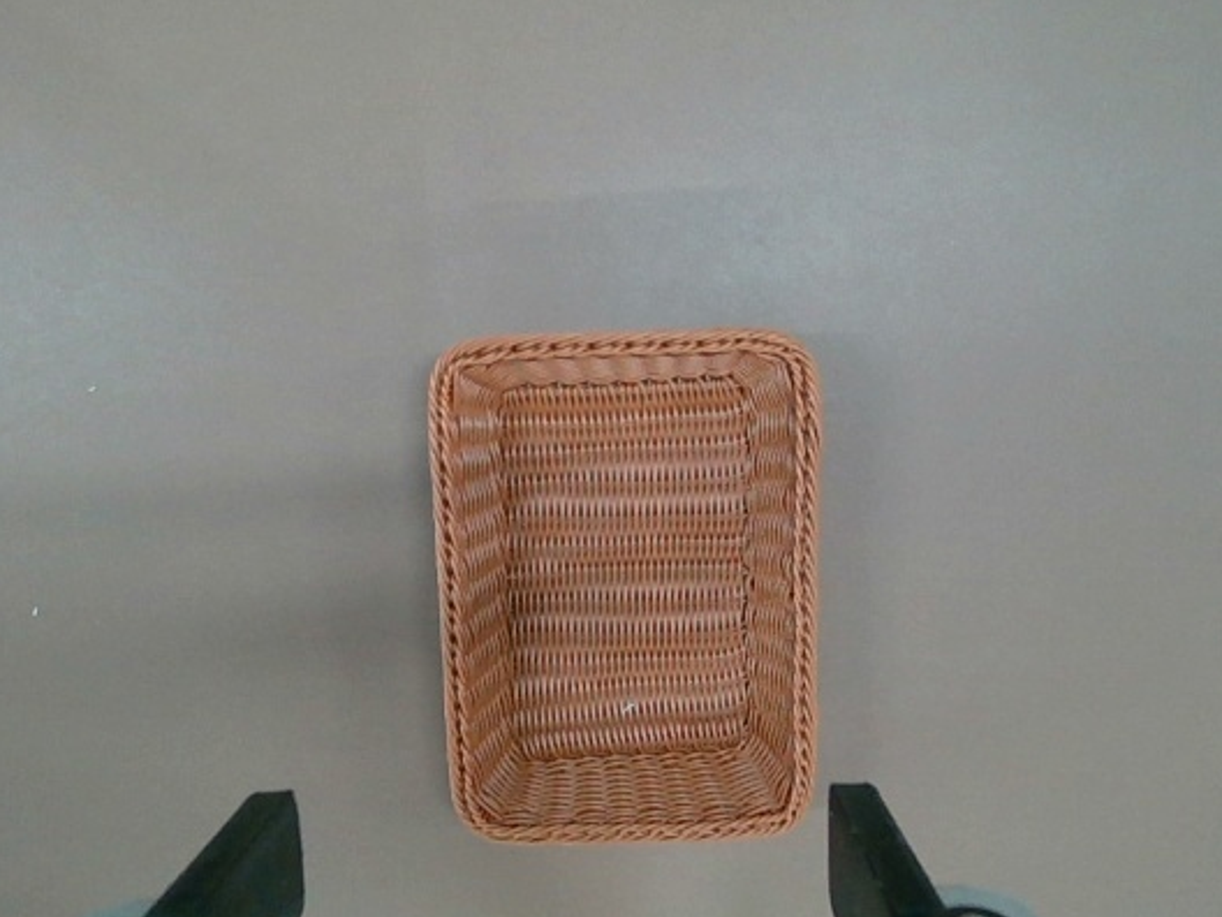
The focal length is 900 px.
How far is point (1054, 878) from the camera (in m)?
0.66
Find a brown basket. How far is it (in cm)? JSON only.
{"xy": [623, 473], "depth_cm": 61.6}
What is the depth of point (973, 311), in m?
0.60
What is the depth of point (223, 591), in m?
0.64
